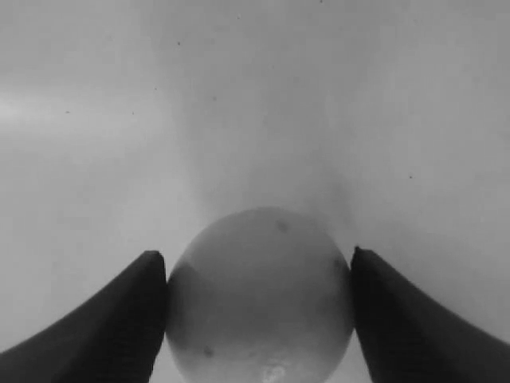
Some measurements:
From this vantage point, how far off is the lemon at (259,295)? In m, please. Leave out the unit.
0.102

